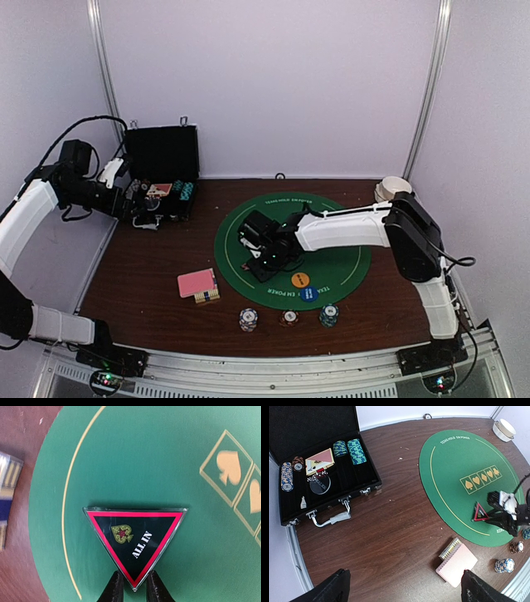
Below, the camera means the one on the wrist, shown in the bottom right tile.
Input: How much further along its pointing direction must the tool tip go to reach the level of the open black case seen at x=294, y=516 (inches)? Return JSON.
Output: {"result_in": 6.8}
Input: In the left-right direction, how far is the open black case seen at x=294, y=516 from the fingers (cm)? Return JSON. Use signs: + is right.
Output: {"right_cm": -27.8}
